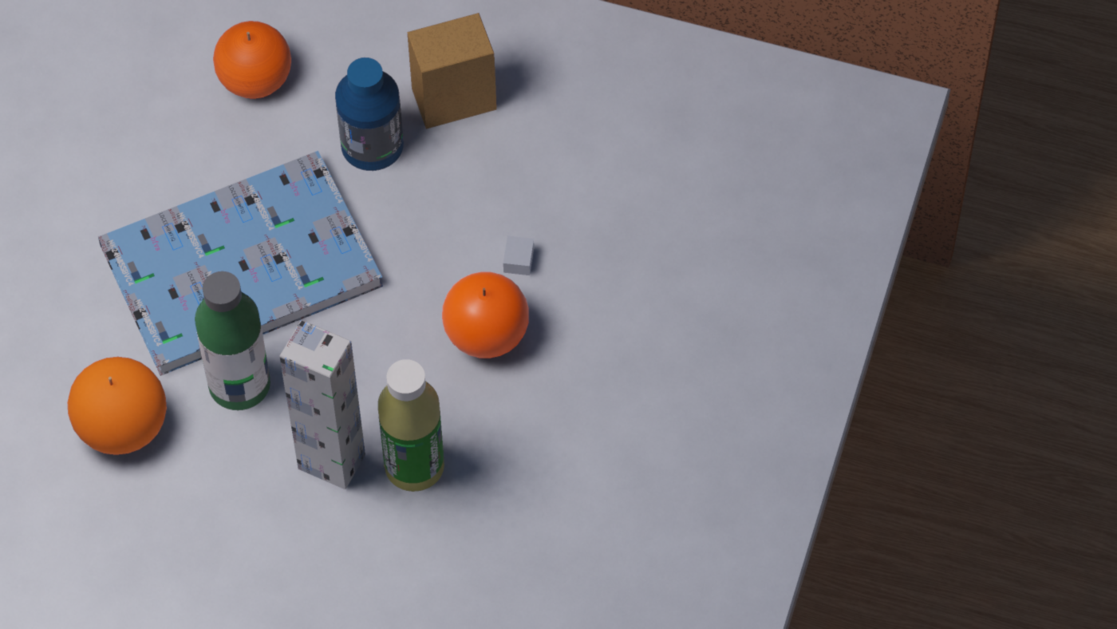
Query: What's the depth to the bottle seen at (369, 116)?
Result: Approximately 287 centimetres
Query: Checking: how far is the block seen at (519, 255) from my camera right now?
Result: Approximately 288 centimetres
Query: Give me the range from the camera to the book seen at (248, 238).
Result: Approximately 289 centimetres
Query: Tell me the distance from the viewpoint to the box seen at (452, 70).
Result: Approximately 289 centimetres
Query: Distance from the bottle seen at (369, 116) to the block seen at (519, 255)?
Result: Approximately 17 centimetres
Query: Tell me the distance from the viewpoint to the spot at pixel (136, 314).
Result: Approximately 285 centimetres
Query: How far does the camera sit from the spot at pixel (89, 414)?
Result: Approximately 275 centimetres
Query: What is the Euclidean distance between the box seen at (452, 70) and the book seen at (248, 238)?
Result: Approximately 22 centimetres
